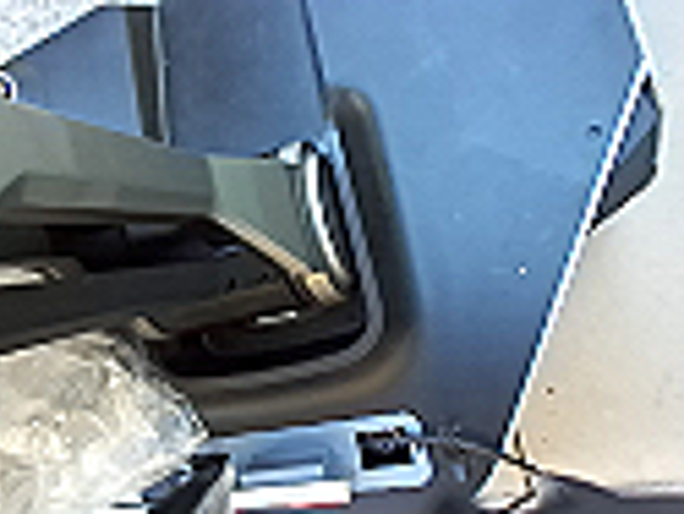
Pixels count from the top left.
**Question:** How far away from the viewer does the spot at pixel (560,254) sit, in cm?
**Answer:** 35.1 cm

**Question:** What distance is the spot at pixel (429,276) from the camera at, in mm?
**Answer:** 397 mm

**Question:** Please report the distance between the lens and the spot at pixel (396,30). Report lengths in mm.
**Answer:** 410 mm

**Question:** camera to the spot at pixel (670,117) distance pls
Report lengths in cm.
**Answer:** 61.7 cm

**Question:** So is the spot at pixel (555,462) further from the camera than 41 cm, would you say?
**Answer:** yep

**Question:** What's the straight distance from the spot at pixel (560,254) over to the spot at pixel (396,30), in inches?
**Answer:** 8.7 in

